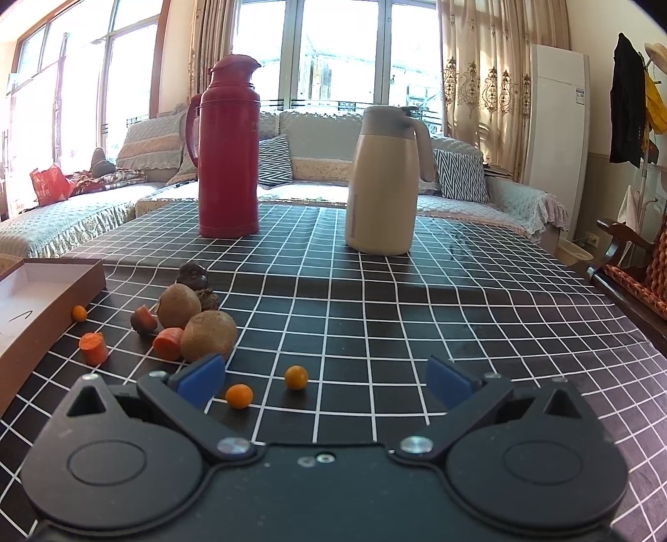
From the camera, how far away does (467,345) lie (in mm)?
337

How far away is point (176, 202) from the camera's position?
0.92m

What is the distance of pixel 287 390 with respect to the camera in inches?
10.51

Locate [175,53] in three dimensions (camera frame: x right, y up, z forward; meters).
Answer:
(-1.361, 2.068, 1.946)

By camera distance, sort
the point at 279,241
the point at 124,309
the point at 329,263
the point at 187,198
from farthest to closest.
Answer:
the point at 187,198
the point at 279,241
the point at 329,263
the point at 124,309

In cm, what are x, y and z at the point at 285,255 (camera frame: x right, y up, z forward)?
(-7.1, 5.0, 52.3)

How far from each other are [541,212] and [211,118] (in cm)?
162.9

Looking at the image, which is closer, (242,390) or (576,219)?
(242,390)

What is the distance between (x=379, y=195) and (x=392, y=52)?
93.13 inches

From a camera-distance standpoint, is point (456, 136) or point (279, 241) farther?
point (456, 136)

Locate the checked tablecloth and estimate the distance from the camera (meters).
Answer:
(417,309), 0.411 meters

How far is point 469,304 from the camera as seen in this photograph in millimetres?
418

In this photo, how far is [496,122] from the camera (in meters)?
2.04

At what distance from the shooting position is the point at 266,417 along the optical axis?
0.23 metres

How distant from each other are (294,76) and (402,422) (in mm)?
2647

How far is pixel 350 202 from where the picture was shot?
21.60 inches

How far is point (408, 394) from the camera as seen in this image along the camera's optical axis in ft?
0.88

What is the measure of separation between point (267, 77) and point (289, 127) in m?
0.73
